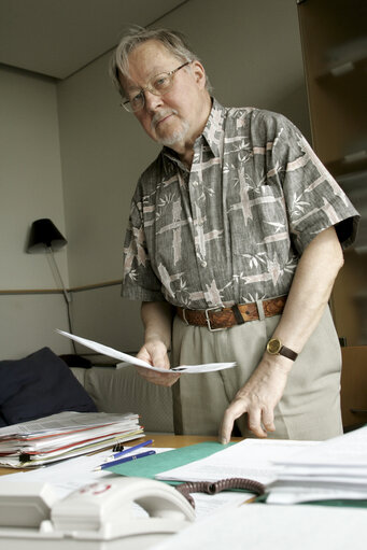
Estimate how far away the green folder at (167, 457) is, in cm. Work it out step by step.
Edges: (118, 475), (224, 447)
True span ~ 17.5 cm
Apparent span = sqrt((224 - 118)**2 + (475 - 447)**2) = 110 px
Focal length ~ 560 px
Depth = focal length * true span / apparent span = 560 * 17.5 / 110 = 89.1 cm
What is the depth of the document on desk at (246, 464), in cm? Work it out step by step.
Edges: (156, 477), (316, 443)
True span ~ 24.7 cm
Apparent span = sqrt((316 - 156)**2 + (477 - 443)**2) = 164 px
Depth = focal length * true span / apparent span = 560 * 24.7 / 164 = 84.3 cm
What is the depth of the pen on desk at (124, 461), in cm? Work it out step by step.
Edges: (99, 468), (154, 450)
True span ~ 10.7 cm
Apparent span = sqrt((154 - 99)**2 + (468 - 450)**2) = 58 px
Depth = focal length * true span / apparent span = 560 * 10.7 / 58 = 103.3 cm
